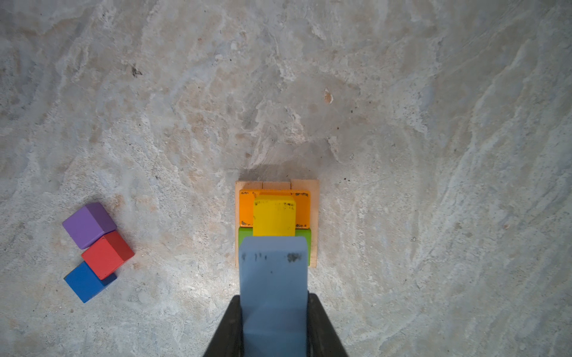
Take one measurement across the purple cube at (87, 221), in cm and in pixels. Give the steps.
Physical span ≈ 3.0 cm
Opposite edges: (79, 209), (98, 238)
Apparent span = sqrt((98 - 79)^2 + (238 - 209)^2) = 35 px
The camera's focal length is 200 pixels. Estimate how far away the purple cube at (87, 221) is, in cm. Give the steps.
Depth = focal length * physical span / apparent span = 200 * 3.0 / 35 = 17.1 cm
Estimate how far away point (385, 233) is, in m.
0.192
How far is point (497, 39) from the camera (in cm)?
17.1
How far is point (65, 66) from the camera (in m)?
0.184
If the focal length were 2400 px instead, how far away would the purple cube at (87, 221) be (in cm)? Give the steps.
Depth = focal length * physical span / apparent span = 2400 * 3.0 / 35 = 205.7 cm
